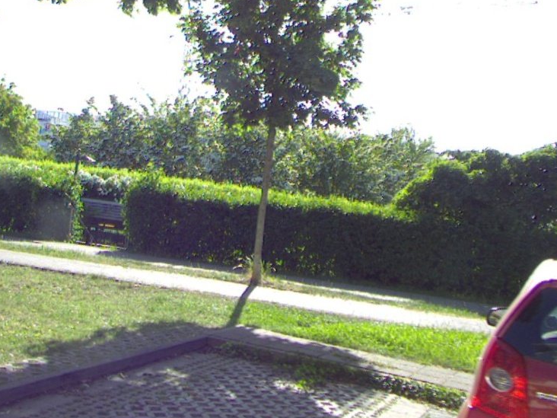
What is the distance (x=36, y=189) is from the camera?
58.9ft

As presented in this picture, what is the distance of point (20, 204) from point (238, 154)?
56.8ft

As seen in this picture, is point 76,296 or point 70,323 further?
point 76,296

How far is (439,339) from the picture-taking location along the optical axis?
9.24 meters

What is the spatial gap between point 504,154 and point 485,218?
1753 millimetres

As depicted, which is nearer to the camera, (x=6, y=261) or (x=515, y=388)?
(x=515, y=388)

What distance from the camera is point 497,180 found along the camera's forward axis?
679 inches

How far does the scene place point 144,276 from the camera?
12.1 meters

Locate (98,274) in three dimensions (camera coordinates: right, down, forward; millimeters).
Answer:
(-2769, 969, 11294)

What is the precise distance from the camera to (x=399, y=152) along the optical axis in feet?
133

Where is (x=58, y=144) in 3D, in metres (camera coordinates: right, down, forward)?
(-11.09, -3.16, 36.75)

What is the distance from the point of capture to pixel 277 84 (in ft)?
42.4

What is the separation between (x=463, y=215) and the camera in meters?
16.9

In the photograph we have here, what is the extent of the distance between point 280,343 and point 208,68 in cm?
548

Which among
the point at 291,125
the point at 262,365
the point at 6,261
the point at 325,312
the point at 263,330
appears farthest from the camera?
the point at 291,125

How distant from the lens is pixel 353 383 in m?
7.29

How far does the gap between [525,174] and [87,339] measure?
12216 millimetres

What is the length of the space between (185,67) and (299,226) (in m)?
5.35

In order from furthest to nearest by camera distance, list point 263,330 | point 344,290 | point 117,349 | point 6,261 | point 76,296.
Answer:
1. point 344,290
2. point 6,261
3. point 76,296
4. point 263,330
5. point 117,349

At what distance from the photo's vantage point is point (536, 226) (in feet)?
53.5

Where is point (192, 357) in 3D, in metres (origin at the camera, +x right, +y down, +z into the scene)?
(-0.87, 1.44, 7.51)

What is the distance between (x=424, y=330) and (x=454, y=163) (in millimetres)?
8228

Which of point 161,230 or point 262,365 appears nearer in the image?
point 262,365
